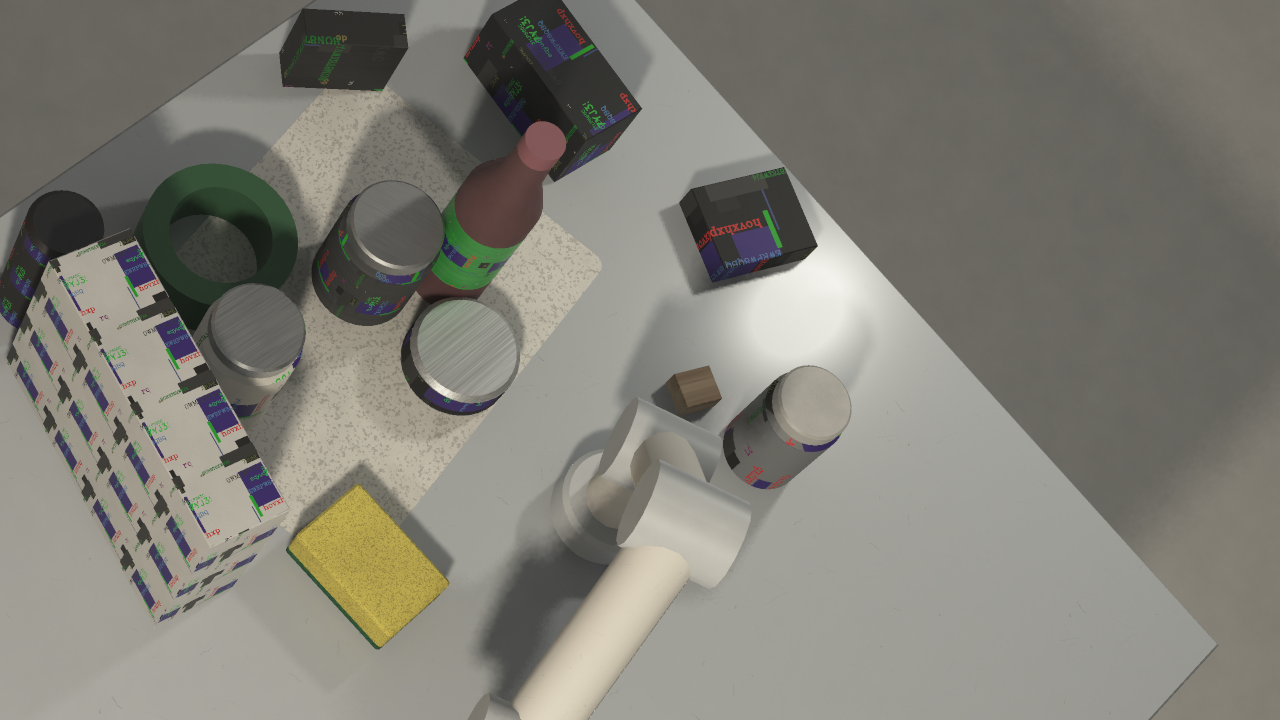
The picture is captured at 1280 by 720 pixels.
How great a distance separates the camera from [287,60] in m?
2.176

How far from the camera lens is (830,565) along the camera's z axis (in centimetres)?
220.3

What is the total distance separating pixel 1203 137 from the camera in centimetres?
374.1

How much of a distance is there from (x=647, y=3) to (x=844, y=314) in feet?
4.211

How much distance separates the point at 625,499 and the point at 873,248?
147.3 centimetres

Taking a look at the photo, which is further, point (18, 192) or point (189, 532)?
point (18, 192)

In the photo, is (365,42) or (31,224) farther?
(365,42)

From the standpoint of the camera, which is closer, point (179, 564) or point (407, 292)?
point (179, 564)

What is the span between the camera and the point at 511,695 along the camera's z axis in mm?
2068

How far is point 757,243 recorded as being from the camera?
7.408ft

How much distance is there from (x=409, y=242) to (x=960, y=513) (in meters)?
0.510

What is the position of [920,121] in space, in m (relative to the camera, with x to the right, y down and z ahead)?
(0.351, -0.298, 3.586)

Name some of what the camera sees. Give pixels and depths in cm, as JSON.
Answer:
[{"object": "jar", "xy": [378, 253], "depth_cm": 204.4}, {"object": "box", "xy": [748, 224], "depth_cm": 226.2}]

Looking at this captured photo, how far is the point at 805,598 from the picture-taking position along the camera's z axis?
2185 millimetres

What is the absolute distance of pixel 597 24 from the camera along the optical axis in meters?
2.316

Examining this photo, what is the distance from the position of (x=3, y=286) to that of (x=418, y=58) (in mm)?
404

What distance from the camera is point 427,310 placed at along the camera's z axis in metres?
2.124

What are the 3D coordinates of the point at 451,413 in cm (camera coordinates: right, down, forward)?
(-14.0, 4.0, 212.8)
